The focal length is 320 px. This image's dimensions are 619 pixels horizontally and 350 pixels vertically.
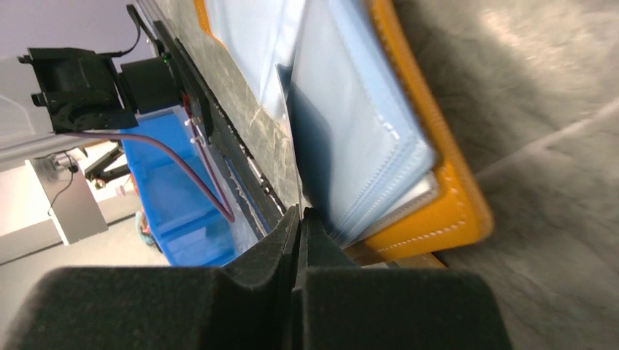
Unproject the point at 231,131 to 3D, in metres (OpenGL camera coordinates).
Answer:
(-0.079, 0.040, -0.299)

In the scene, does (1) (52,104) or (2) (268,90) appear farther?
(1) (52,104)

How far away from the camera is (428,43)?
77 millimetres

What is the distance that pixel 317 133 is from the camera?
0.384 ft

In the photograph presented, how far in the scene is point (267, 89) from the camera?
146 mm

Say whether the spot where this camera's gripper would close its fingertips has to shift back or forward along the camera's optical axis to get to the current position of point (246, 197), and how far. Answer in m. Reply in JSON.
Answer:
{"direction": "forward", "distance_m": 0.171}

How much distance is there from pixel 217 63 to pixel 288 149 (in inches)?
4.80

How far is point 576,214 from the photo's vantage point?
0.202 feet

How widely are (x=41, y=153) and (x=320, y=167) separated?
76.6 centimetres

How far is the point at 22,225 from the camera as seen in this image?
2.581 meters

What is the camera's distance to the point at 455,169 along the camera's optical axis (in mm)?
65

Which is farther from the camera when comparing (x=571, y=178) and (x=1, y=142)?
(x=1, y=142)

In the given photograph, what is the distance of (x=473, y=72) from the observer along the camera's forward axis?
0.229ft

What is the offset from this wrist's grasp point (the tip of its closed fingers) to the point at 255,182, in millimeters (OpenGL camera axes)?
(-48, 11, -136)

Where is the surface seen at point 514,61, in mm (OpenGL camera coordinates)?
(39, 22, -62)

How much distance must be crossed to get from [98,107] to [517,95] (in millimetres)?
394

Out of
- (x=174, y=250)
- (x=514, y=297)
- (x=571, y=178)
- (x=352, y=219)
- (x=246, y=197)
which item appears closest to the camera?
(x=571, y=178)

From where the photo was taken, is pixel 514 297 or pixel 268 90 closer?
pixel 514 297

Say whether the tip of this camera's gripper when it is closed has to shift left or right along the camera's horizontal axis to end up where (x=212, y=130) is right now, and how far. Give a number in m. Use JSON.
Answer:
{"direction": "left", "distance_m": 0.113}

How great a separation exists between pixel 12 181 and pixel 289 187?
3.512 meters

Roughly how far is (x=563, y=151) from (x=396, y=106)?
1.29 inches

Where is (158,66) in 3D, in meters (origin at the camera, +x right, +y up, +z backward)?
(-0.188, 0.128, -0.377)

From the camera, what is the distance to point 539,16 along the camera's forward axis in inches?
2.18

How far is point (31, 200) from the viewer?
2.652 meters

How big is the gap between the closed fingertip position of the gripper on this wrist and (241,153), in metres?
0.156

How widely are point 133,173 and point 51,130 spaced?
0.713 ft

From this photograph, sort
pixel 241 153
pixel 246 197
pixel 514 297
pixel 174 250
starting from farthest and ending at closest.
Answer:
pixel 174 250
pixel 246 197
pixel 241 153
pixel 514 297
